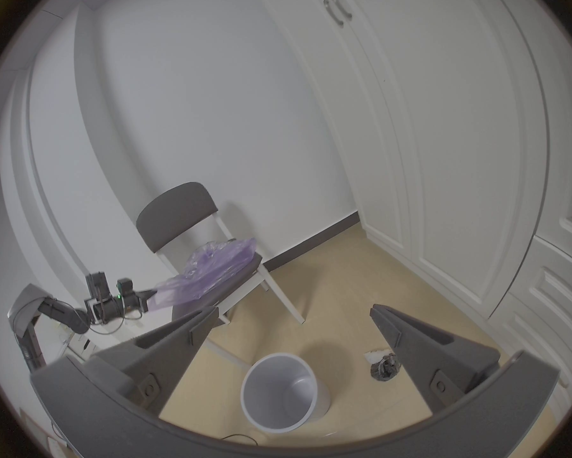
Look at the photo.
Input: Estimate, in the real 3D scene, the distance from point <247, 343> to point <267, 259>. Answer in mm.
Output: About 558 mm.
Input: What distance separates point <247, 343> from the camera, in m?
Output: It's roughly 0.750 m from the lens.
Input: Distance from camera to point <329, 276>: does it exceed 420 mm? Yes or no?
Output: yes
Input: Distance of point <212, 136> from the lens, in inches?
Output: 31.6 in.
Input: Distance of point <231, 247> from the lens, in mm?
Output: The camera is 557 mm from point <231, 247>.
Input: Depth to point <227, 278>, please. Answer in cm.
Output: Maybe 51.6 cm.
